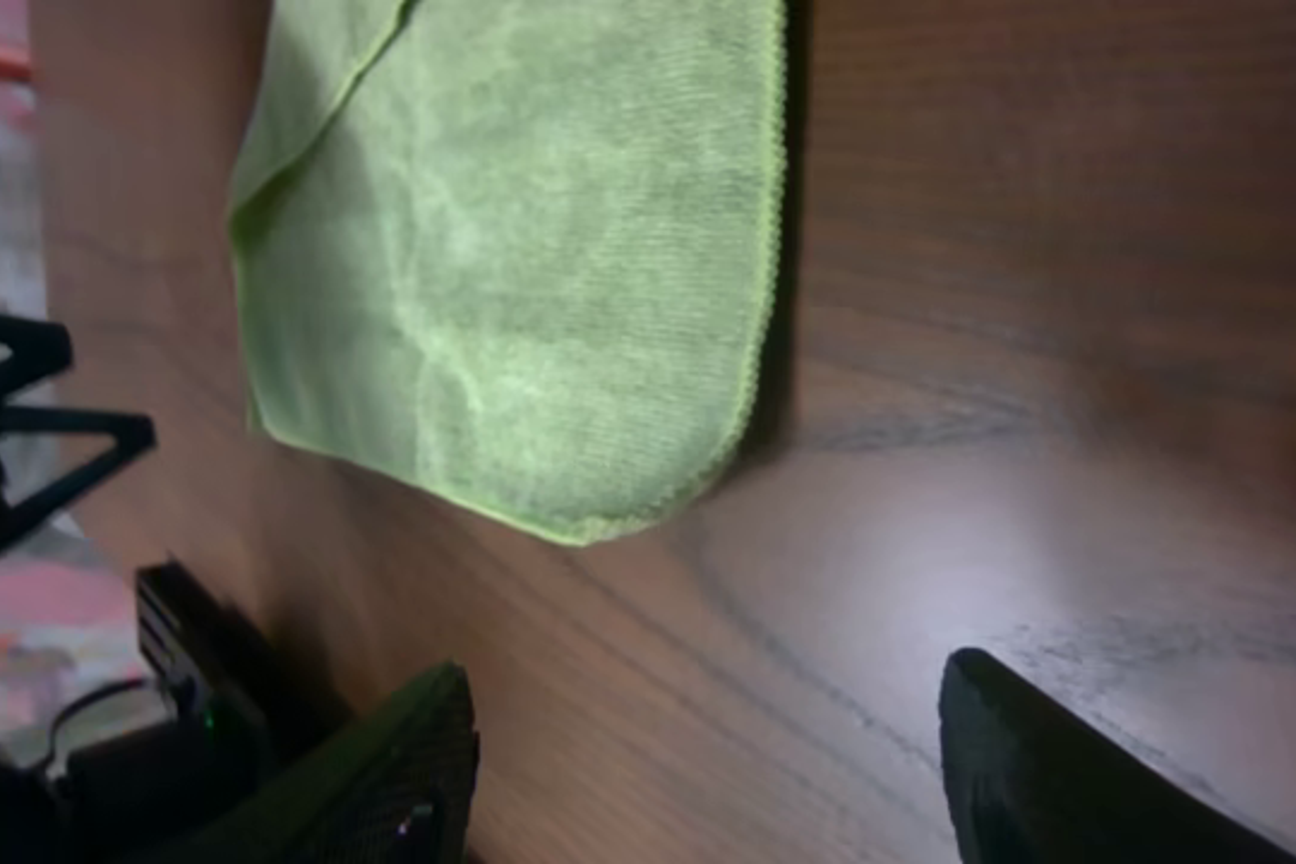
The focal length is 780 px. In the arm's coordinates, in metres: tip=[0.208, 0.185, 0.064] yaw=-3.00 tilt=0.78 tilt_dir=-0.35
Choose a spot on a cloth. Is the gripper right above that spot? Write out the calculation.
Cloth: at (510, 169)
Going straight down, the gripper lands at: (951, 581)
Gap right in the image: about -0.136 m
Gap up in the image: about 0.099 m
Image right, in the arm's axes = (cos(yaw), sin(yaw)) = (cos(-3.00), sin(-3.00)) = (-0.990, -0.141)
Image up, in the arm's axes = (-sin(yaw), cos(yaw)) = (0.141, -0.990)
Move = gap right * image right + gap up * image up = -0.136 * (-0.990, -0.141) + 0.099 * (0.141, -0.990) = (0.149, -0.079) m
Goal = tip + move = (0.208, 0.185) + (0.149, -0.079) = (0.357, 0.106) m
Length of the move = sqrt(0.149^2 + (-0.079)^2) = 0.169 m
Lined up (within 0.02 m)? 0.169 >= 0.02, so no
